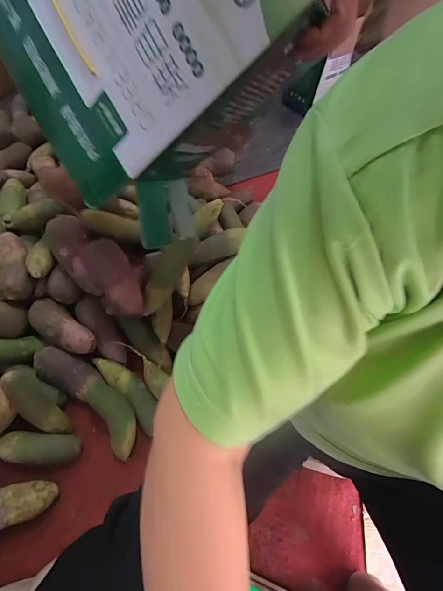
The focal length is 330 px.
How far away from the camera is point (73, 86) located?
45.3cm

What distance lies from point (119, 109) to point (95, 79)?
0.140 ft

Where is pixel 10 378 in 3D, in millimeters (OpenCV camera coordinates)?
(-394, 157, 586)

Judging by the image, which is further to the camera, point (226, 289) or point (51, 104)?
point (51, 104)

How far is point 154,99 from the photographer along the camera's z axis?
41.9 cm

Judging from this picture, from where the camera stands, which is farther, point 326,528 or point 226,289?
point 326,528

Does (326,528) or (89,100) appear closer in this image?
(89,100)

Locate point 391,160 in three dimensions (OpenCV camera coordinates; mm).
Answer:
(66, -51, 139)

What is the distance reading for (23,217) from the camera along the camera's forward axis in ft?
2.52

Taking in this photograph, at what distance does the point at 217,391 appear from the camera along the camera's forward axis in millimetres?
183

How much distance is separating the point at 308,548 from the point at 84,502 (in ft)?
1.48

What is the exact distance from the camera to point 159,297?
2.301ft

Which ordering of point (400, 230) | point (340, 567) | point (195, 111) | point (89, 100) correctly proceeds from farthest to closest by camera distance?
1. point (340, 567)
2. point (89, 100)
3. point (195, 111)
4. point (400, 230)

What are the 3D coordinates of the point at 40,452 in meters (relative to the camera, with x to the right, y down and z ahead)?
(-0.360, 0.316, 0.610)

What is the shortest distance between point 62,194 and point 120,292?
0.750 feet

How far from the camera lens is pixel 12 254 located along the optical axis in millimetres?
712

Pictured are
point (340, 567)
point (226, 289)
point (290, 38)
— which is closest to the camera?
point (226, 289)

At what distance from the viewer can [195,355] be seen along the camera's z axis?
0.630 feet

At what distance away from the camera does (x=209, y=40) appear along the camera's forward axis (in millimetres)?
374

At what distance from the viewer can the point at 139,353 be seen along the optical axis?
72.2 centimetres

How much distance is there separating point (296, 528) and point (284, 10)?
2.519 ft

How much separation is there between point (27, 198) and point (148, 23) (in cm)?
69.7

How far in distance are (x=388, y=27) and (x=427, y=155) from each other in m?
0.82
